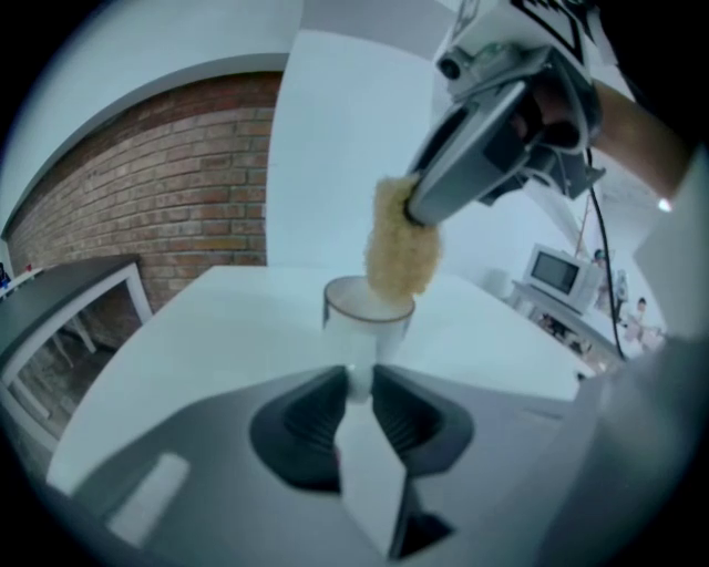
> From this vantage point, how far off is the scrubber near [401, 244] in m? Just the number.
0.106
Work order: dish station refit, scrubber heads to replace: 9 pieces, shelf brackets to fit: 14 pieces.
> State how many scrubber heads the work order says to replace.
The work order says to replace 9 scrubber heads.
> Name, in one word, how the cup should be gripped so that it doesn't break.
Gently
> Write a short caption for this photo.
Scrubbing a cup with two grippers
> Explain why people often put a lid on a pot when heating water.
A lid traps heat and steam, so the water boils faster and uses less energy.
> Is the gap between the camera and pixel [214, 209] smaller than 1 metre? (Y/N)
Y
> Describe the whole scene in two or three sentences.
A gripper with dark fingers holds a white cup above a white table, while a second grey gripper brings a tan, rough-textured scrubber to its rim. A brick wall and a dark-topped table are on the left. On the right, a boxy white appliance with a dark front panel sits among other items in a bright room.
